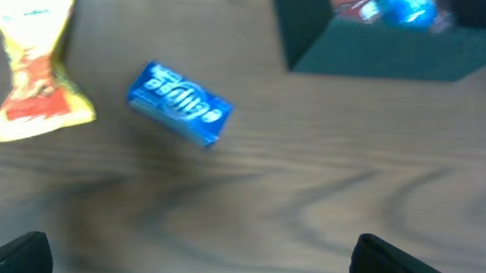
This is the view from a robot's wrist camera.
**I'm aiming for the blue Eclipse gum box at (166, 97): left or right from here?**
Confirmed: left.

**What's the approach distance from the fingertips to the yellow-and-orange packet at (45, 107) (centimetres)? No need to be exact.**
14 centimetres more.

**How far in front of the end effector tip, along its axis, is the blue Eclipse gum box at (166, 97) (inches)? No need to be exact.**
The blue Eclipse gum box at (166, 97) is 7 inches ahead.

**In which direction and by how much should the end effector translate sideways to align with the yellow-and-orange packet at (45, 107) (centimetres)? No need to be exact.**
Should be 11 centimetres left.

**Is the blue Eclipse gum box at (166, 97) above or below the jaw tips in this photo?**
The blue Eclipse gum box at (166, 97) appears above the jaw tips in the photo.

